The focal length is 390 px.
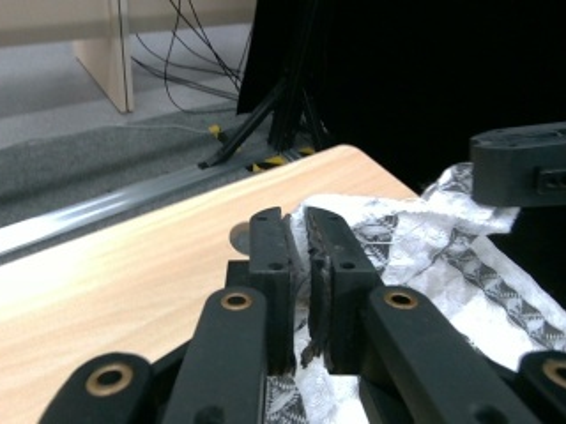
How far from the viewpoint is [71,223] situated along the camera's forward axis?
1098mm

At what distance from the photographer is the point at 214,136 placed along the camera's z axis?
1.56 metres

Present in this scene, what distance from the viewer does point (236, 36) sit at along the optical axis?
2.15m

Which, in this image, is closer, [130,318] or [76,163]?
[130,318]

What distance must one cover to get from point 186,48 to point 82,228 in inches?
50.42

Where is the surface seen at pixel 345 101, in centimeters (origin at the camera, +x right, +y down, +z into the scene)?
(21.0, -37.3, 130.8)

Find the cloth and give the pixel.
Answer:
[455, 257]

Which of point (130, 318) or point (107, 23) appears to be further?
point (107, 23)

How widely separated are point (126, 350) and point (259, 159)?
1.25 metres

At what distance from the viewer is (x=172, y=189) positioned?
1.29m

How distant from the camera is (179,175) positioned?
4.412 feet

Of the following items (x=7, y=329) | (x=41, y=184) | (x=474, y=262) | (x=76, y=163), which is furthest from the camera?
(x=76, y=163)

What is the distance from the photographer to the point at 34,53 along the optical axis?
1.70 m

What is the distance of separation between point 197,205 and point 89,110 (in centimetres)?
133.2

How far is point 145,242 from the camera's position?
1.262 feet

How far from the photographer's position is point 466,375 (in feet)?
0.17

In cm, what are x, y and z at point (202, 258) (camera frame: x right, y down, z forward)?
(-8.2, 4.8, 38.6)

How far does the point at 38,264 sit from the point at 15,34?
1.16m
